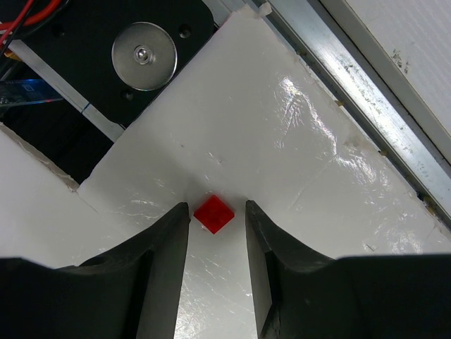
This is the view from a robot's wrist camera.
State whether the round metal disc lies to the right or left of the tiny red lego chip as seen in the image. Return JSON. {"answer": "left"}
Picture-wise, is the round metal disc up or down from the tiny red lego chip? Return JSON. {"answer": "up"}
